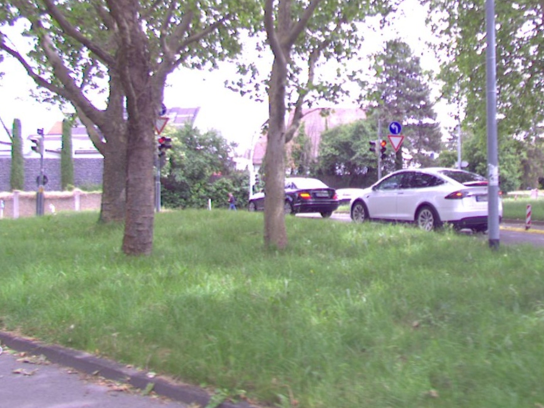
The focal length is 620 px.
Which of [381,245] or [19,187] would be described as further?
[19,187]

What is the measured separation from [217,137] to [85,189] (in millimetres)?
11339

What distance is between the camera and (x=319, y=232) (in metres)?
12.9

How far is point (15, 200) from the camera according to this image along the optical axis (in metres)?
49.7

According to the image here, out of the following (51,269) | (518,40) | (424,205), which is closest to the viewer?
(51,269)

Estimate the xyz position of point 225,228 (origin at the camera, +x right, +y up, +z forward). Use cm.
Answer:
(-106, -57, 1543)

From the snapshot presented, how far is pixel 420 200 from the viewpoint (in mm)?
15172

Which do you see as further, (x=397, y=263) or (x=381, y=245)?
(x=381, y=245)

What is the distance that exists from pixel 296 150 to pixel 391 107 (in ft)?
29.5

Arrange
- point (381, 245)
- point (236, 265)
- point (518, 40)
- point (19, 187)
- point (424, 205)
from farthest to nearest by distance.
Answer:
point (19, 187) → point (518, 40) → point (424, 205) → point (381, 245) → point (236, 265)

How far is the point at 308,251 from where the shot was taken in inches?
452

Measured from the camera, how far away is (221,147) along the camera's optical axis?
2020 inches

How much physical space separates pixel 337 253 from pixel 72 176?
4422cm

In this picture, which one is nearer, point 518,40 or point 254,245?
point 254,245

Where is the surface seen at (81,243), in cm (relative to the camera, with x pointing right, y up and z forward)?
(-393, -79, 1418)

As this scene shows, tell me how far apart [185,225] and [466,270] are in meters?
9.43

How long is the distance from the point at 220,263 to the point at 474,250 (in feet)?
13.6

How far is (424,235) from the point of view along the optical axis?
1192 cm

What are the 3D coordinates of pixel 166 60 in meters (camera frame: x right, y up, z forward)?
(-1.71, 2.31, 10.76)

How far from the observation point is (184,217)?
1950 centimetres

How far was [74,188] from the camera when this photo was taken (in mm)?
50743

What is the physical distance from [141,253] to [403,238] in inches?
182

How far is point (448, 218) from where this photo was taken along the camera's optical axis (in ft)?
47.2
